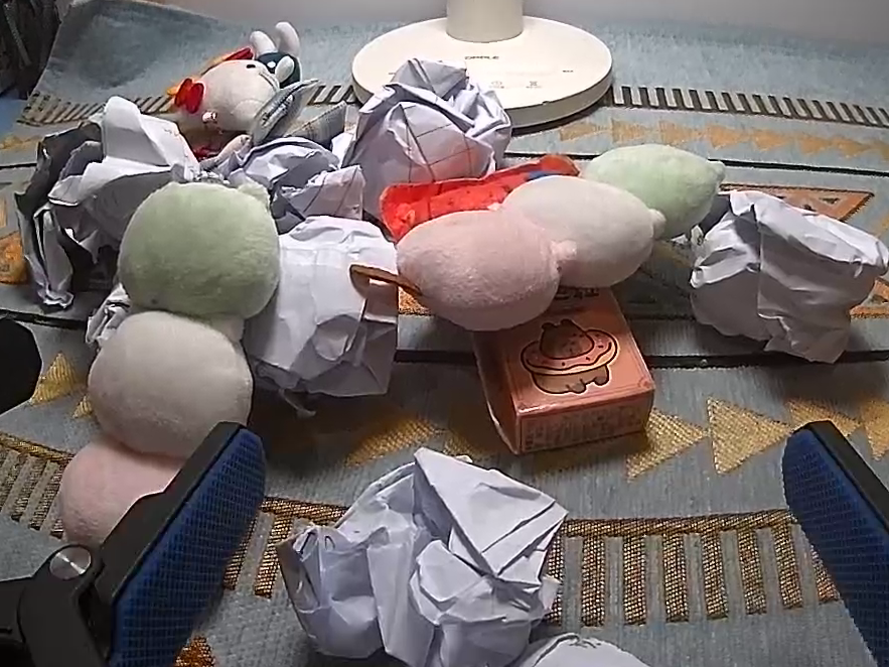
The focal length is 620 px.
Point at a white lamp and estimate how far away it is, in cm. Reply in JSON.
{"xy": [544, 69], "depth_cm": 34.5}
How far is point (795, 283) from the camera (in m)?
0.172
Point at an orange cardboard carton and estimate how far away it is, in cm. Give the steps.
Pixel: (566, 378)
Opposite edges: (486, 392), (639, 351)
Size in pixels = sqrt((639 - 486)^2 + (392 - 351)^2) = 158 px
True size ≈ 4.5 cm
Depth = focal length * true size / size in pixels = 620 * 4.5 / 158 = 17.7 cm
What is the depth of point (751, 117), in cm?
33.9
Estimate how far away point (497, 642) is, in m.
0.101
